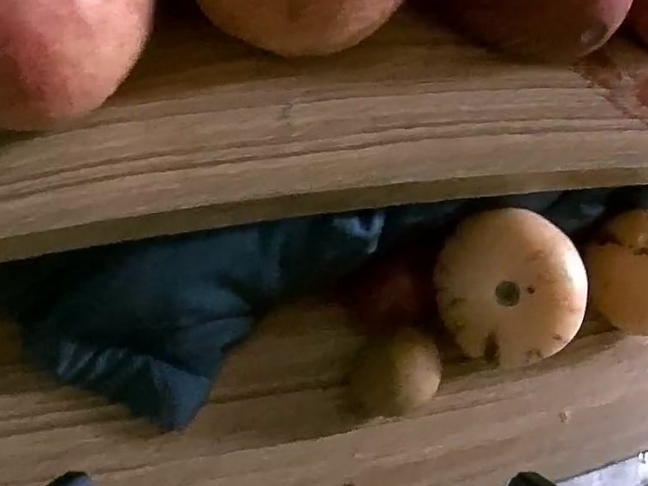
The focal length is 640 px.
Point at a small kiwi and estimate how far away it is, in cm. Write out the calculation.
Location: (392, 375)
Edges: (347, 389), (440, 358)
Apparent size = √((440 - 347)² + (389 - 358)²) = 98 px
Real size ≈ 3.0 cm
Distance = focal length × real size / apparent size = 640 × 3.0 / 98 = 19.6 cm
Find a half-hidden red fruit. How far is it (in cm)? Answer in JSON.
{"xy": [392, 291], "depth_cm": 19.7}
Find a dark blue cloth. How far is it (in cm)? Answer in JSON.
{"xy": [141, 311], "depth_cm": 17.4}
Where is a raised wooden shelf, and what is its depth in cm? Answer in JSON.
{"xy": [295, 134], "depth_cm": 15.9}
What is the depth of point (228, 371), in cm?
20.1
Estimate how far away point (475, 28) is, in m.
0.172
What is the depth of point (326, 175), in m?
0.156
